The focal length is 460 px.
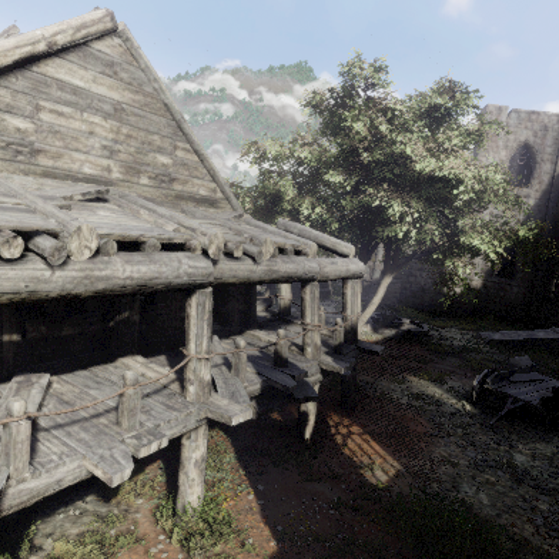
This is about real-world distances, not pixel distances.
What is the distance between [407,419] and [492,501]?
3.65m

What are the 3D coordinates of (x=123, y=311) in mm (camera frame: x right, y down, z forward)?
(-2847, 569, 8107)

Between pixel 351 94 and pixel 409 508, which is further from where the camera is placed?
pixel 351 94

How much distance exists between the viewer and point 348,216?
699 inches

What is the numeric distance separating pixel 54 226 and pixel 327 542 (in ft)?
20.6

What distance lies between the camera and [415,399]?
14.4 meters

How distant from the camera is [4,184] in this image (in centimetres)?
589

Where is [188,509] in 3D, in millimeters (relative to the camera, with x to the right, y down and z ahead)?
(-1449, 3619, 7235)

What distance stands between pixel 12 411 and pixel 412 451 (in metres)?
9.09

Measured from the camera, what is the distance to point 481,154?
30.2 metres

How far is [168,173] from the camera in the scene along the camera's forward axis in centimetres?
938

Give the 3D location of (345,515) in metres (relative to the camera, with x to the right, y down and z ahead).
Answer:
(1.14, 4.13, 8.27)

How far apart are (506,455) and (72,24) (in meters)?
12.7

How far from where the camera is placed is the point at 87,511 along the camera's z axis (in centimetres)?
750

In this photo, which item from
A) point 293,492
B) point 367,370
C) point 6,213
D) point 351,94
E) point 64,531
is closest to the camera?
point 6,213

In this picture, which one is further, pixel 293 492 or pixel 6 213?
pixel 293 492

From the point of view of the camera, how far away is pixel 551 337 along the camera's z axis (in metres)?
23.0

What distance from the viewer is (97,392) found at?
6.89 m

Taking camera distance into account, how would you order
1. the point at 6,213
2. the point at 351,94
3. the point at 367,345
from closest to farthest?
the point at 6,213 < the point at 367,345 < the point at 351,94

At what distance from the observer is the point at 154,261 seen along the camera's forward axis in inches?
242

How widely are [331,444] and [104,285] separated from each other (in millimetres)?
7438

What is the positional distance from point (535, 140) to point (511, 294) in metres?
9.97

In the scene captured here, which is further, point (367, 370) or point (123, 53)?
point (367, 370)
